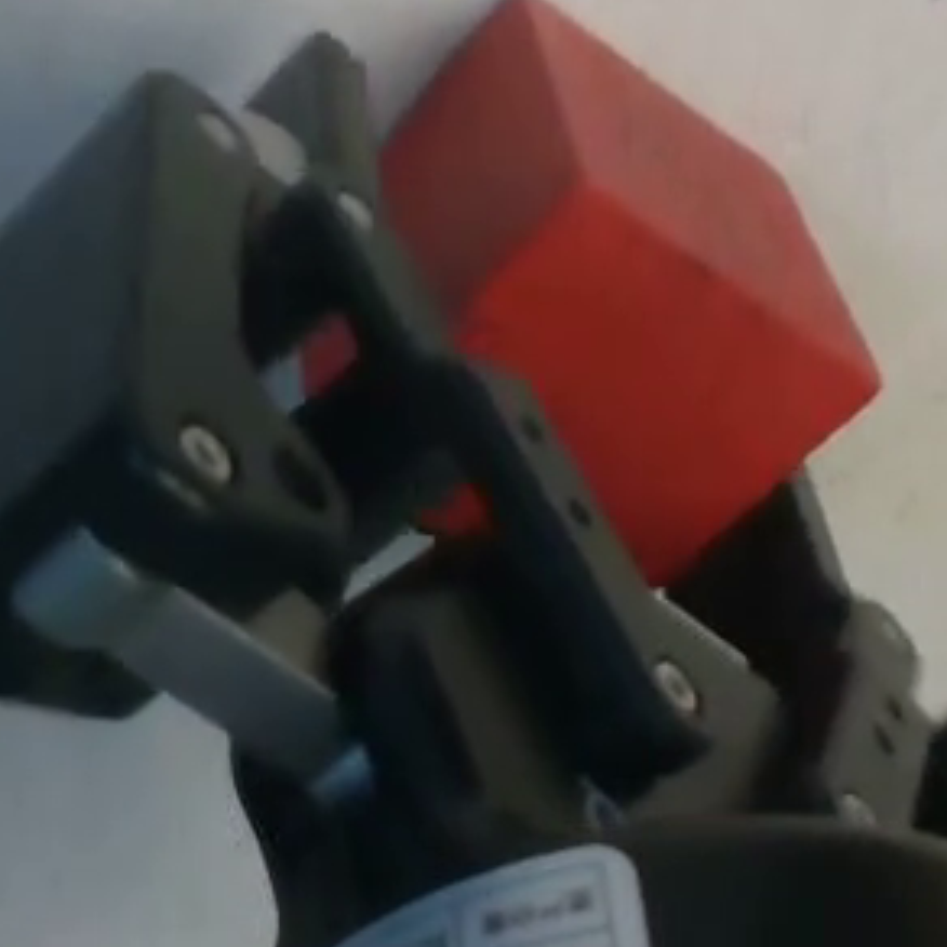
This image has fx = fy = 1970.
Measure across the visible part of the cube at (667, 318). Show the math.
True span ≈ 6.9 cm
Opposite edges: (452, 56), (793, 472)
Span in pixels = sqrt((793 - 452)^2 + (472 - 56)^2) = 538 px
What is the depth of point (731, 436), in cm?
23.6
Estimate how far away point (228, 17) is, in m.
0.25
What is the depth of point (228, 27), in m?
0.26
